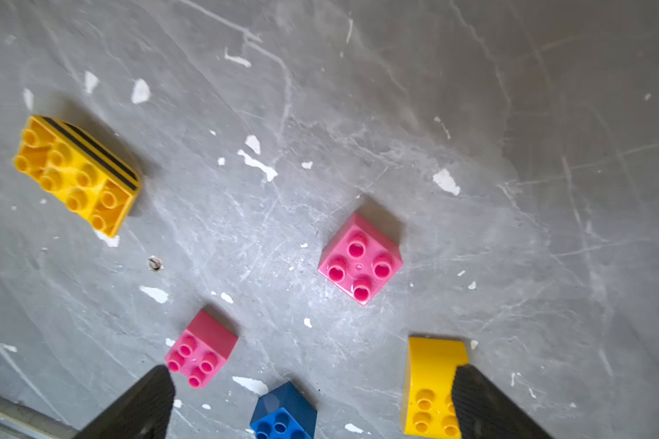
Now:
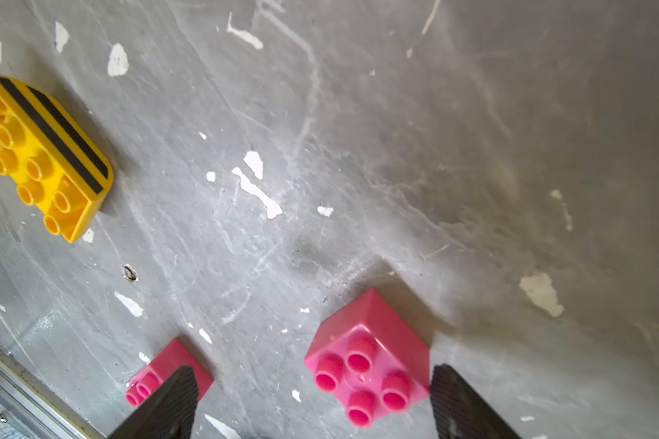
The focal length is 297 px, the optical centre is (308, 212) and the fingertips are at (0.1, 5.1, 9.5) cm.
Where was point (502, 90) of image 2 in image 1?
[395, 66]
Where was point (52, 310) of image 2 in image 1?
[73, 329]
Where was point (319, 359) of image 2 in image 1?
[329, 261]
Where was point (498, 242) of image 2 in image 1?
[415, 157]
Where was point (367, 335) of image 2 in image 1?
[359, 231]
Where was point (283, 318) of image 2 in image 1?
[289, 258]
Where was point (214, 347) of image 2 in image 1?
[235, 305]
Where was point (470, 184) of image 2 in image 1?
[391, 124]
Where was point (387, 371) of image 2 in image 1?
[375, 255]
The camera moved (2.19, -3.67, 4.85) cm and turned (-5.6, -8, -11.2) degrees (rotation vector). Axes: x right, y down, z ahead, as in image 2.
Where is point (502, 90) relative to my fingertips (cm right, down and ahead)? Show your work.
Match in image 1: (395, 66)
Lens distortion: small, but non-square pixels can throw off triangulation
Depth ≈ 8.0 cm
Right of the camera ≈ 5.2 cm
Down from the camera ≈ -3.1 cm
Offset = (right, down, depth) - fingertips = (5.2, -3.1, 8.0) - (0.1, 5.1, 9.5) = (5.1, -8.2, -1.5) cm
Between the fingers? no
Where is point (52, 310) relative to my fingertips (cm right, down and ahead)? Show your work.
Match in image 1: (73, 329)
Lens distortion: small
Corrected for the turn = (73, 329) rotated by (5.6, 8, 11.2) degrees = (126, 250)
Disparity in x = 126 - 52 = 74 px
Pixels from centre = 126 - 308 = -182 px
Depth = (focal length * move right - pixels from centre * move ahead) / disparity = (297 * 2.19 - (-182) * 4.85) / 74 = (650.43 - (-882.7)) / 74 = 1533.13 / 74 = 20.7 cm
Right of the camera ≈ -18.0 cm
Down from the camera ≈ 6.3 cm
Offset = (right, down, depth) - fingertips = (-18.0, 6.3, 20.7) - (0.1, 5.1, 9.5) = (-18.1, 1.2, 11.2) cm
Between the fingers? no
